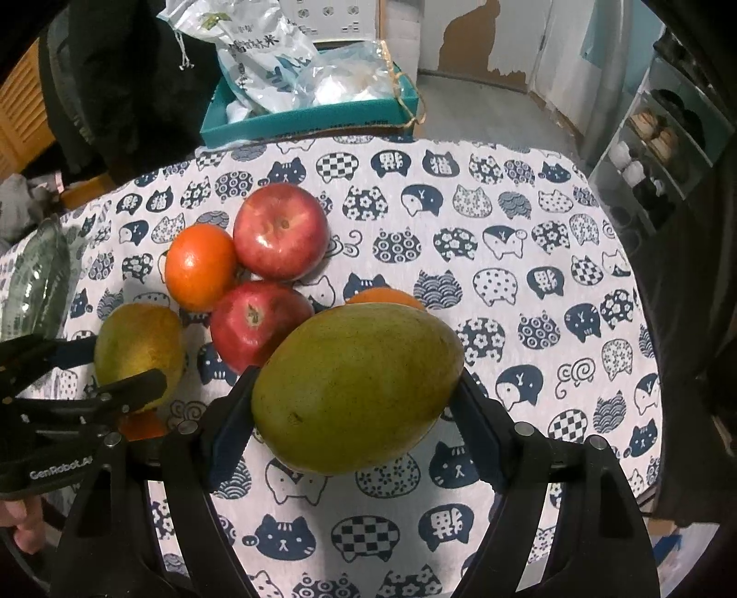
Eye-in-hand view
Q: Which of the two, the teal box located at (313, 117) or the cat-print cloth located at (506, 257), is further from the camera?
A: the teal box
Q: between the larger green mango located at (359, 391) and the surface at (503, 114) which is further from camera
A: the surface at (503, 114)
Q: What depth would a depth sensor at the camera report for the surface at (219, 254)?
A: about 17.7 cm
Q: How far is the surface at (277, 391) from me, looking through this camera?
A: about 8.0 cm
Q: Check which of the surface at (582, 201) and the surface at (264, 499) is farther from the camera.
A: the surface at (582, 201)
